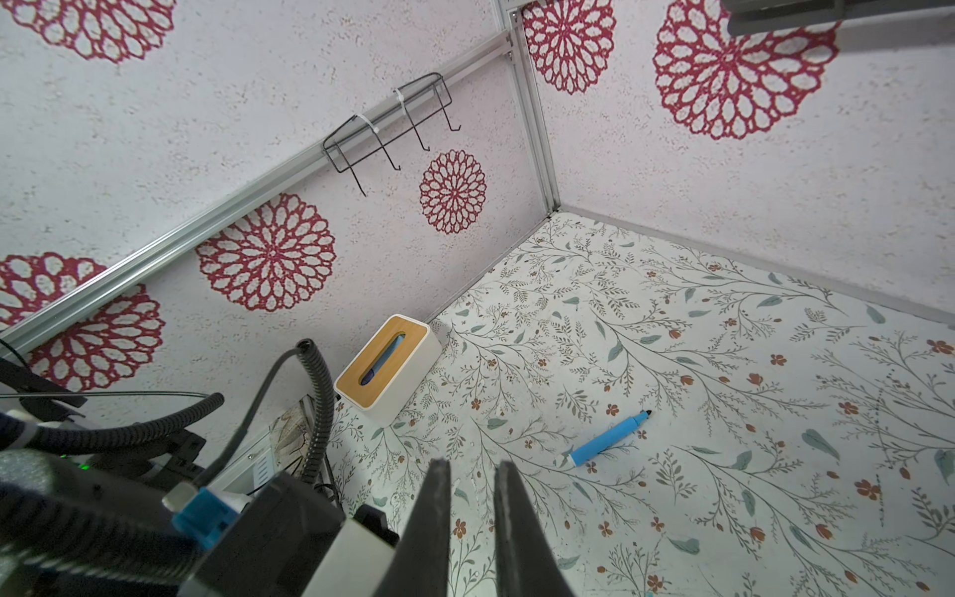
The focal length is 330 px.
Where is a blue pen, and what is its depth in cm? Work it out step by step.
Position in the image: (615, 434)
Endpoints: (572, 461), (651, 412)
Apparent span = √((651 − 572)² + (461 − 412)²) = 93 px
Real span ≈ 11.8 cm
Depth = focal length × real span / apparent span = 330 × 11.8 / 93 = 41.9 cm
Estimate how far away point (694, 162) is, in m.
0.55
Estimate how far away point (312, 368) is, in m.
0.17
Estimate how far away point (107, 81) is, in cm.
41.2
